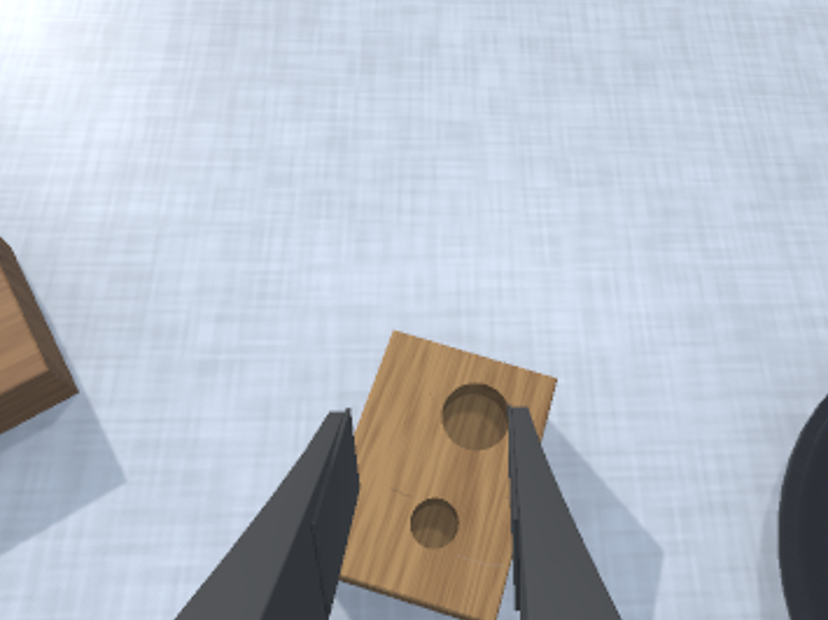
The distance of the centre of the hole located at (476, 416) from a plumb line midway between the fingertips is 27mm.
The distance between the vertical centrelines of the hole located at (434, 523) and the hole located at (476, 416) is 28mm.
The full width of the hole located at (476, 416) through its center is 18mm.
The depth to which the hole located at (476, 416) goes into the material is 10mm.
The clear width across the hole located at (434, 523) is 12mm.
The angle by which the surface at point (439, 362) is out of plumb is 90°.
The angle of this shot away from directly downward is 24°.
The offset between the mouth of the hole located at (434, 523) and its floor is 10mm.
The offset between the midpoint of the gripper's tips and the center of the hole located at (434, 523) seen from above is 2mm.
